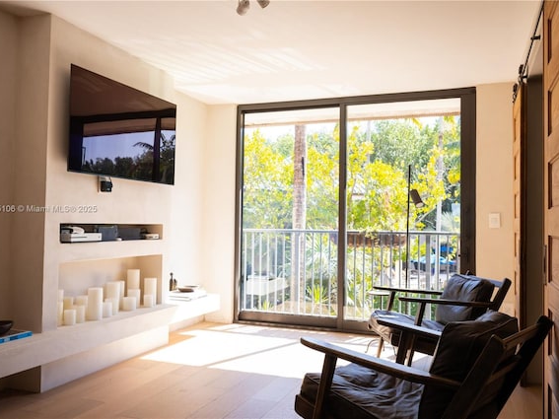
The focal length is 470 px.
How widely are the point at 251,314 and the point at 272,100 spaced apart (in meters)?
2.34

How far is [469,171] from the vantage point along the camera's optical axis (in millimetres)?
4398

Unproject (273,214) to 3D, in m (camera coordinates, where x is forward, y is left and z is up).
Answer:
(5.40, 0.07, -0.06)

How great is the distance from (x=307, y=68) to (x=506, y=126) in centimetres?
188

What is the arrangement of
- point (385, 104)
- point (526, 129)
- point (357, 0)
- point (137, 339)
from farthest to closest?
point (385, 104), point (137, 339), point (526, 129), point (357, 0)

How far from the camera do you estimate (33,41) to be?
308 centimetres

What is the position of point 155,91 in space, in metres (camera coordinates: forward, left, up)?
(4.05, 1.06, 1.01)

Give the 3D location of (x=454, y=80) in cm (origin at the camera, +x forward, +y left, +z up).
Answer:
(421, -156, 116)

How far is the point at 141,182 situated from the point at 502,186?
3.15 metres

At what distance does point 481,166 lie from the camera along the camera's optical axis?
4284mm

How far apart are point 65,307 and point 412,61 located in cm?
318

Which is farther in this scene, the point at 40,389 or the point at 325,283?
the point at 325,283

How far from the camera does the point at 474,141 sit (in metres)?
4.38

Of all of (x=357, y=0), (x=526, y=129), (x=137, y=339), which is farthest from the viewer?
(x=137, y=339)

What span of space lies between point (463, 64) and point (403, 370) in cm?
299

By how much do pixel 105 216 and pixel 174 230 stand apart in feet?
4.19

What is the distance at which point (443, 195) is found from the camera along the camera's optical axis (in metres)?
4.66

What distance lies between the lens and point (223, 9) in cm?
290

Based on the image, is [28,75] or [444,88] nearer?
[28,75]

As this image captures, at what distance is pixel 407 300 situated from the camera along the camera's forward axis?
3281mm

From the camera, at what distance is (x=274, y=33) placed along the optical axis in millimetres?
3223

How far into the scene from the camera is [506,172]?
420cm

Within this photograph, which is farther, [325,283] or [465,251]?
[325,283]
